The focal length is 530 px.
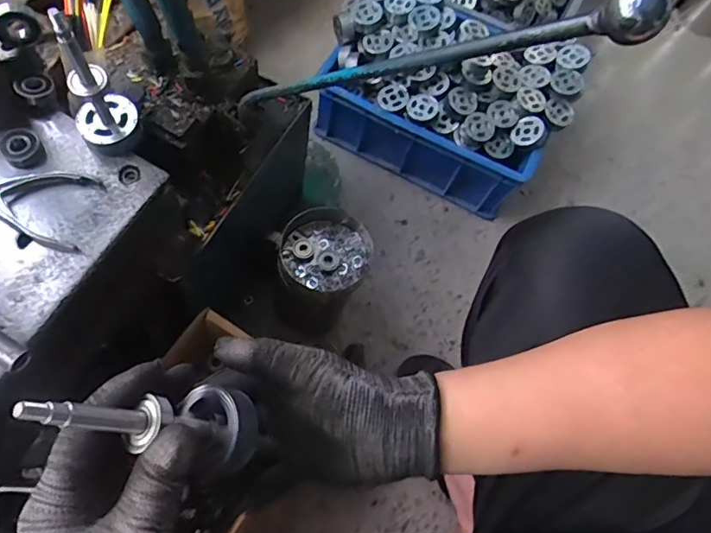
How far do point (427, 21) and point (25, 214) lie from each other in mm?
722

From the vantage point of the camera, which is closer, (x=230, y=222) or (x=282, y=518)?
(x=282, y=518)

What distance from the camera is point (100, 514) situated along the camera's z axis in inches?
9.72

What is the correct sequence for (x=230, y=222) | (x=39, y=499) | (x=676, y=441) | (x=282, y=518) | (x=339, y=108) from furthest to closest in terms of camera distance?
(x=339, y=108)
(x=230, y=222)
(x=282, y=518)
(x=676, y=441)
(x=39, y=499)

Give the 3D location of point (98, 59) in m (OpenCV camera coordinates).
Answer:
(-0.269, -0.216, 0.524)

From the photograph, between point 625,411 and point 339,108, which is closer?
point 625,411

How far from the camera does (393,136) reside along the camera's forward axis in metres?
0.96

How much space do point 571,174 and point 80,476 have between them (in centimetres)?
110.7

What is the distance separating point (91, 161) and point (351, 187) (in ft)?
1.94

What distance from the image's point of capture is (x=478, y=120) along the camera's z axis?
3.022 feet

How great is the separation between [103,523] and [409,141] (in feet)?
2.58

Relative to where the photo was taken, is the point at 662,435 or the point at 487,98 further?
the point at 487,98

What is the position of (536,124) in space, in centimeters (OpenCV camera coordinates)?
(30.0, -24.0, 92.5)

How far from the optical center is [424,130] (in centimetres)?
90.3

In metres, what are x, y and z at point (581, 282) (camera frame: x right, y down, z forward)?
(0.207, 0.015, 0.513)

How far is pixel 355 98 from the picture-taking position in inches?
36.22

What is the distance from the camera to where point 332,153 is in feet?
3.38

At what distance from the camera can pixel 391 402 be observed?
0.34 meters

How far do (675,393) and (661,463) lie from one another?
0.05m

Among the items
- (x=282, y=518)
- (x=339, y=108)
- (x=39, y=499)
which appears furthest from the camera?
(x=339, y=108)

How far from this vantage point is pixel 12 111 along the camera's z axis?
45.4 cm

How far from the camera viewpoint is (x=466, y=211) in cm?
102.8

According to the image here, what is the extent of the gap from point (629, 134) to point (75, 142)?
116.8 centimetres
